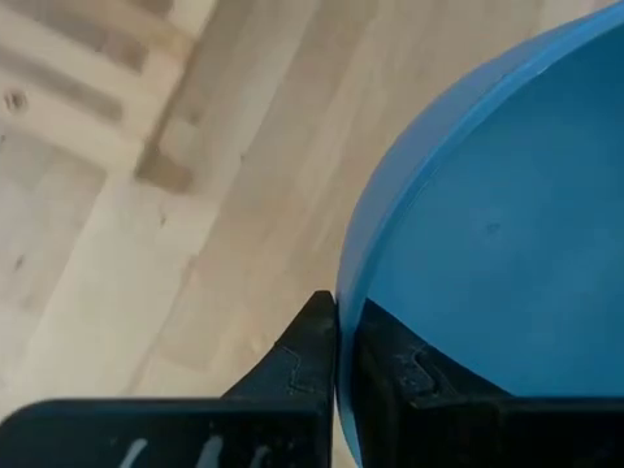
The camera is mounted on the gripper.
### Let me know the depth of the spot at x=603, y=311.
It's roughly 0.145 m from the lens.

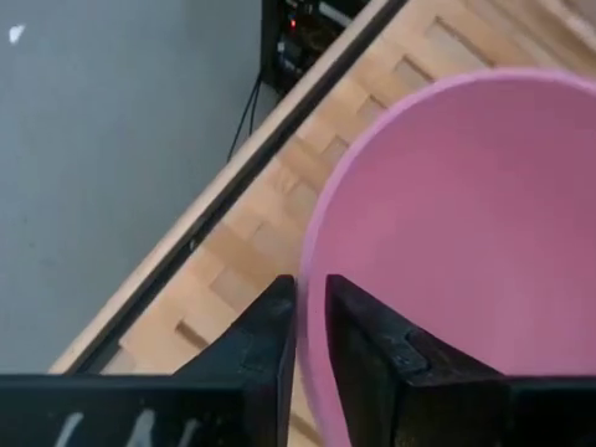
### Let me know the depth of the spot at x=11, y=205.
It's roughly 0.907 m from the lens.

